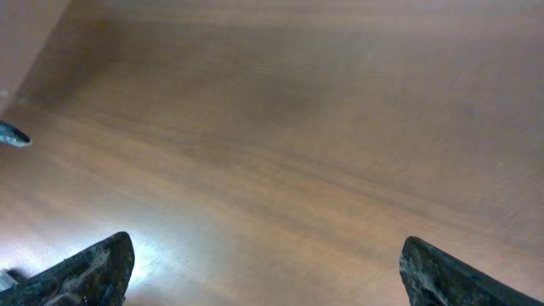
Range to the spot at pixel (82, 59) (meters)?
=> 0.707 m.
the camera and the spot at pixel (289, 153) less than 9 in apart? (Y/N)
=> N.
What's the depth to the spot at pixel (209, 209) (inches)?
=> 17.0 in.
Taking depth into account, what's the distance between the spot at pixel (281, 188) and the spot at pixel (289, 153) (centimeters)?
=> 5.4 cm.
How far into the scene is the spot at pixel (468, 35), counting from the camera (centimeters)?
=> 37.9 cm.
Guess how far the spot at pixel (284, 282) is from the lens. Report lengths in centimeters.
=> 35.9 cm.
